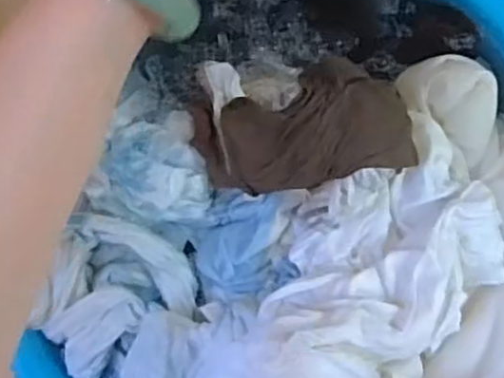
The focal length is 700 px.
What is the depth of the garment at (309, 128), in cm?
55.3
